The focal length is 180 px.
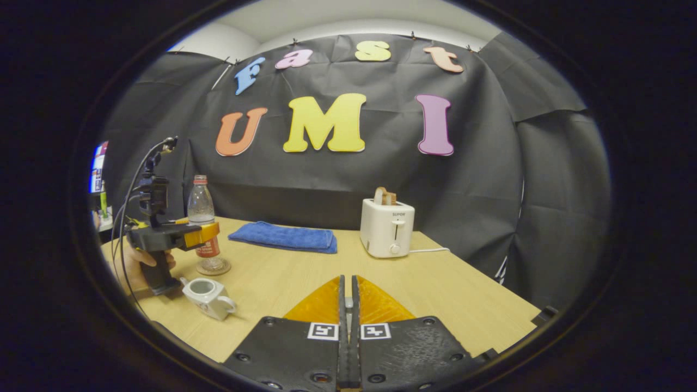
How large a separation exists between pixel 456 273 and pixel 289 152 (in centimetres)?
78.6

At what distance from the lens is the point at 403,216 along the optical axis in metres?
0.45

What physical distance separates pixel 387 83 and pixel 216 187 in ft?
3.48

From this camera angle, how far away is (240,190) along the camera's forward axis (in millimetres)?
728

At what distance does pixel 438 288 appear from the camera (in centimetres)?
29.2

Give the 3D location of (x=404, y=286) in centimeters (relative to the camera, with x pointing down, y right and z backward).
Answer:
(20.7, 11.4, -31.6)

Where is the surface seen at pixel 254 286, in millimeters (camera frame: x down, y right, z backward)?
(197, -193, -272)

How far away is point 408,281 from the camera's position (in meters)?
0.33

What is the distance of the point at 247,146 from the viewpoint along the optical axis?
0.74m

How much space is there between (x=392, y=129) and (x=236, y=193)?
789 mm

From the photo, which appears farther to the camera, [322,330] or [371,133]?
[371,133]

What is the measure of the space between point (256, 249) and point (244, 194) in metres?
0.40

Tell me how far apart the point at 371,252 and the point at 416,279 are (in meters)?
0.17

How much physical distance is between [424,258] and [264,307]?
429mm

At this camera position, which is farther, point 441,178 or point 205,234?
point 441,178

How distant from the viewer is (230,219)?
2.432ft

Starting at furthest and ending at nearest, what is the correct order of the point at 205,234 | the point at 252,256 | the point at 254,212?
the point at 254,212, the point at 252,256, the point at 205,234

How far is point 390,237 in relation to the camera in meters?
0.45

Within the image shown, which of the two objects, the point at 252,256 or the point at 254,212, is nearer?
the point at 252,256

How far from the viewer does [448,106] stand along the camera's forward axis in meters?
0.57

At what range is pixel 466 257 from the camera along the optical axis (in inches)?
23.74

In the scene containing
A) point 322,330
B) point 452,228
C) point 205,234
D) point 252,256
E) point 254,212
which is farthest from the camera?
point 254,212

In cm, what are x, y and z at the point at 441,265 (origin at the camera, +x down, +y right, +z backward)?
(20.5, 25.0, -40.1)
